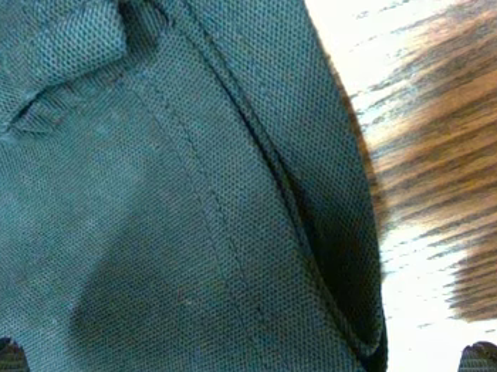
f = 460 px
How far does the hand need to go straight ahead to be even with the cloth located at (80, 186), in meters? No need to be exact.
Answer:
The remaining forward travel before the fingers are even with the cloth located at (80, 186) is 0.04 meters.
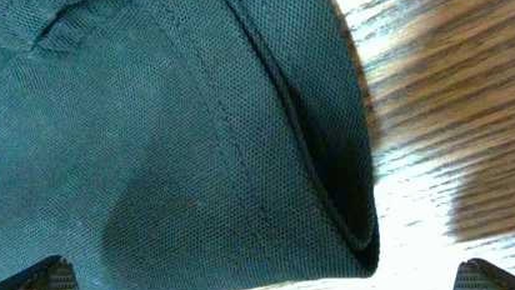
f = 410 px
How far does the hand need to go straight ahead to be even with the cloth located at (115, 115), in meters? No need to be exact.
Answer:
The remaining forward travel before the fingers are even with the cloth located at (115, 115) is 0.04 meters.
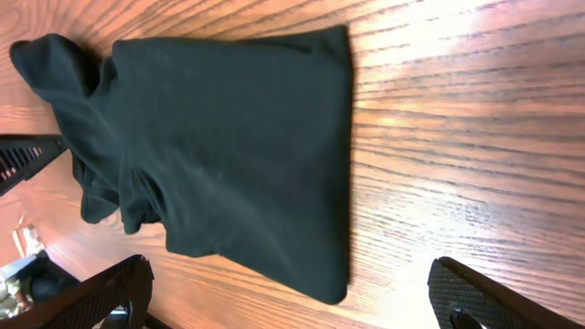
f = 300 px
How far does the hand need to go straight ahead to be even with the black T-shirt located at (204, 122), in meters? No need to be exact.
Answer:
The remaining forward travel before the fingers are even with the black T-shirt located at (204, 122) is 0.16 meters.
